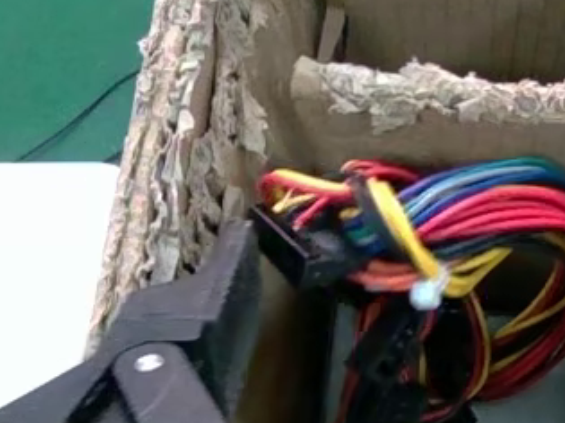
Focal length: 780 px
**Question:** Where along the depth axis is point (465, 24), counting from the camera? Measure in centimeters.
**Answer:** Approximately 22.4 cm.

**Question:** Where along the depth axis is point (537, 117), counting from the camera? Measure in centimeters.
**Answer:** Approximately 17.0 cm.

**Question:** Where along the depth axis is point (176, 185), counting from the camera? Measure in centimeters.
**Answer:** Approximately 16.1 cm.

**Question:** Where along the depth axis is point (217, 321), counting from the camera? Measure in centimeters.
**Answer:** Approximately 12.2 cm.

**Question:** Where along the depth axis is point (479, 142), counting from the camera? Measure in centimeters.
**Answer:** Approximately 18.1 cm.

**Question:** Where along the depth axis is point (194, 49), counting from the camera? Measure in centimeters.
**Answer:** Approximately 17.0 cm.

